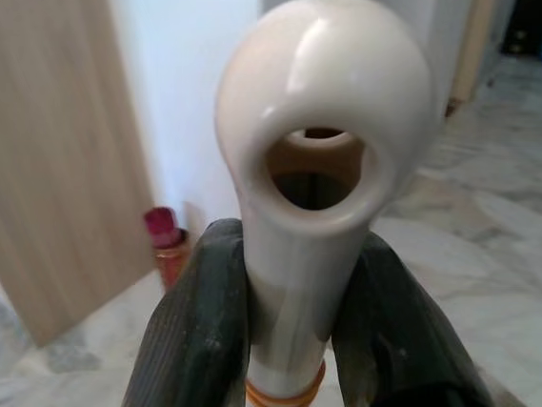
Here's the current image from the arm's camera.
The camera's distance to the spot at pixel x=20, y=40 comes out to 773 mm.
In camera coordinates, the spot at pixel x=523, y=400 has a depth of 842 mm.
The camera depth at the spot at pixel x=63, y=108 is 837 mm.
In camera coordinates, the spot at pixel x=119, y=137 has a depth of 955 mm.
The camera is separated from the spot at pixel x=189, y=174 by 944 mm.
